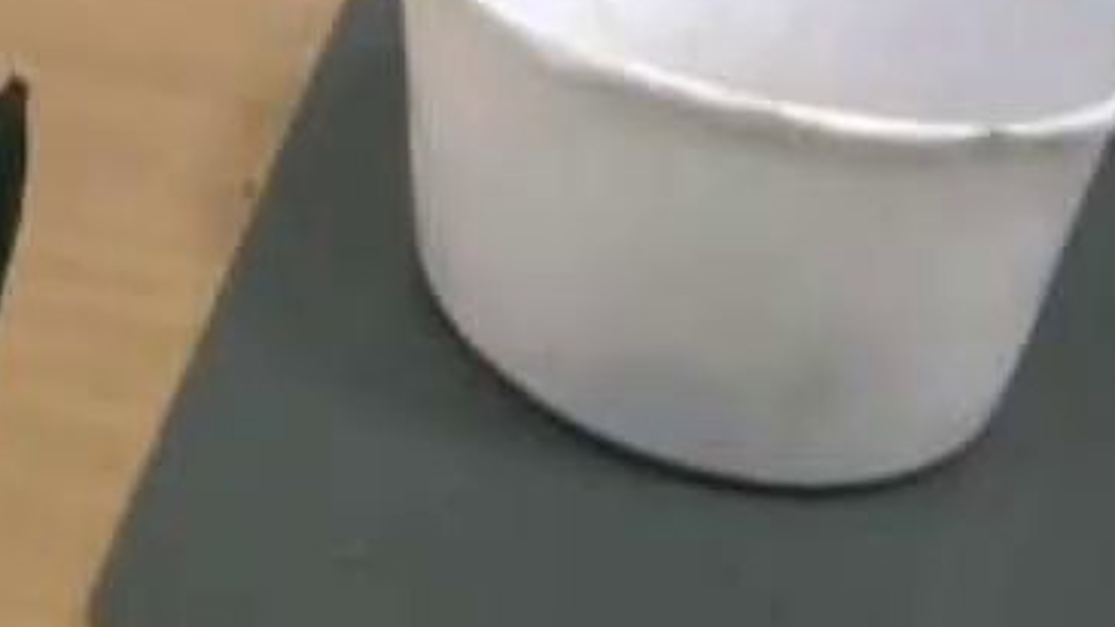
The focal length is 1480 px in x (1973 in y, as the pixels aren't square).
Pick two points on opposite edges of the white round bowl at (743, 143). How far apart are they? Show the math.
Physical span ~ 17.8 cm
Opposite edges: (406, 31), (1062, 249)
Apparent span = sqrt((1062 - 406)**2 + (249 - 31)**2) = 691 px
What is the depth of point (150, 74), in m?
0.548
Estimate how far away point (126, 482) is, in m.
0.378
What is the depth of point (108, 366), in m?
0.413
